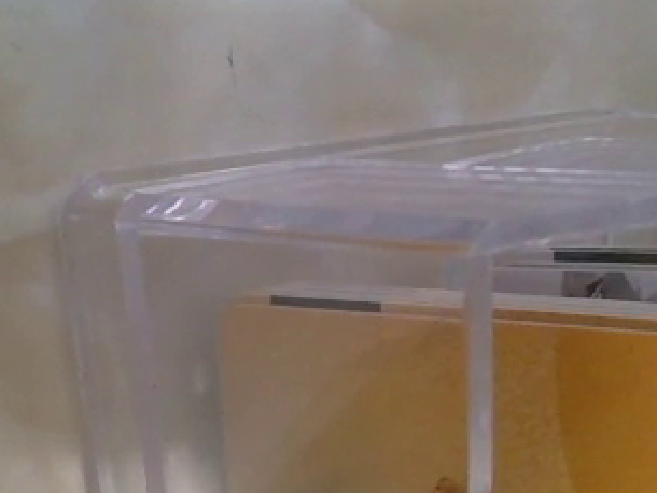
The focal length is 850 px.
What depth would a depth sensor at the camera report for the orange-yellow card at <599, 483> (cm)?
8.4 cm.
Under 20 cm from the camera, the point at <522, 280>? Write 1 for yes and 0 for no.
1
Check if the point at <576, 119> is closer to camera than the point at <169, 255>. Write 1 for yes and 0 for no.
0
What's the camera's distance to the point at <500, 125> (cm)?
13.0 cm.
The point at <548, 76>: less than 20 cm from camera? Write 1 for yes and 0 for no.
1
Q: distance between the point at <134, 425> and the orange-yellow card at <599, 483> (cm)?
5.4 cm.
Let me know the depth of the point at <134, 425>. (in cm)
10.2 cm.
